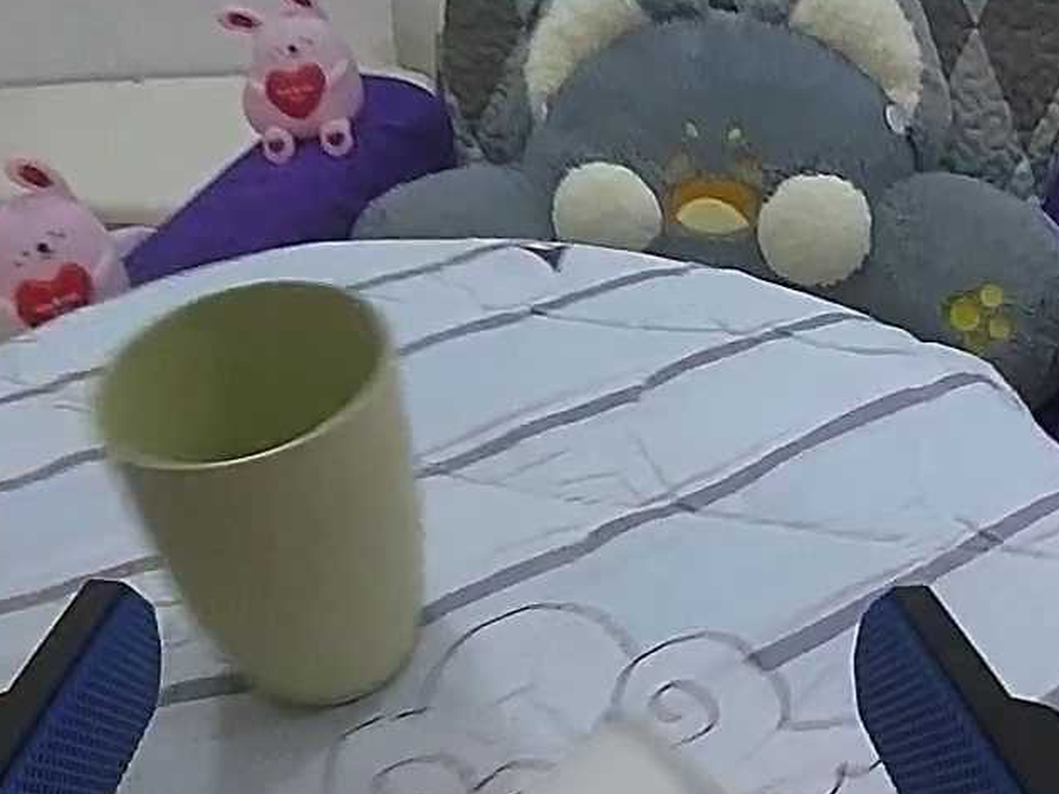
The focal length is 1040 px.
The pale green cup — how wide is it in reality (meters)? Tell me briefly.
A grasp on the pale green cup requires a jaw opening of about 0.066m.
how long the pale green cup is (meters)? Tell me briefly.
Along its longest axis, the pale green cup measures 0.116m.
